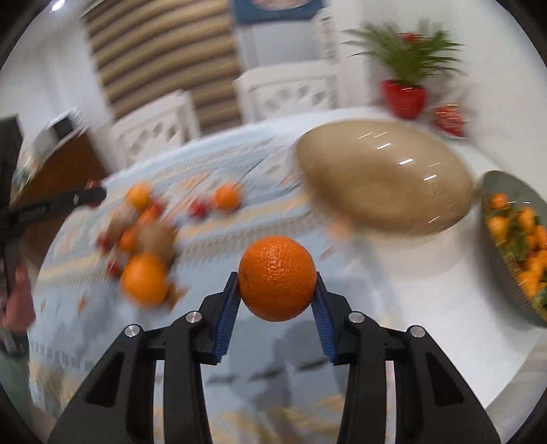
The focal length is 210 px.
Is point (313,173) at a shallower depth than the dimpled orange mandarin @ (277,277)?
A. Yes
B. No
B. No
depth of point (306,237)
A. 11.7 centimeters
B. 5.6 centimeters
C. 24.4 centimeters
C. 24.4 centimeters
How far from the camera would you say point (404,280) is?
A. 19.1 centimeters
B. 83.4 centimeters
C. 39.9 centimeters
A. 19.1 centimeters
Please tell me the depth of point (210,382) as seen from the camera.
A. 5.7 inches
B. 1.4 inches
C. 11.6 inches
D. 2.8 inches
A. 5.7 inches
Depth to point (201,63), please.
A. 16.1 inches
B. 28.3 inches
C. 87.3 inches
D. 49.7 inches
D. 49.7 inches
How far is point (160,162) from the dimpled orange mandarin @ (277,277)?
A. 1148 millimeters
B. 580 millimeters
B. 580 millimeters
